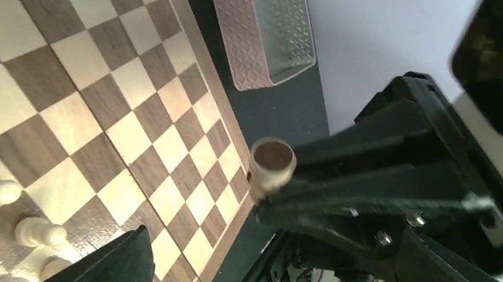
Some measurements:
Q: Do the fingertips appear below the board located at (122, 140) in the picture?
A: Yes.
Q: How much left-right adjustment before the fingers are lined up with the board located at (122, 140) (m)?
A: About 0.110 m left.
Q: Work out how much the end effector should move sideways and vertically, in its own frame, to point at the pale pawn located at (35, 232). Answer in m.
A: It's 0.125 m left and 0.049 m down in the gripper's frame.
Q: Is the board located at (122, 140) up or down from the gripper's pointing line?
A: In the gripper's frame, pointing straight at the board located at (122, 140) requires the gripper to move down.
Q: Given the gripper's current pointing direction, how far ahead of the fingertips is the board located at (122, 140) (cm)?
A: About 13.6 cm, forward only.
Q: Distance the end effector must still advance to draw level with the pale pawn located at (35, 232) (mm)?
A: Something like 59 mm.
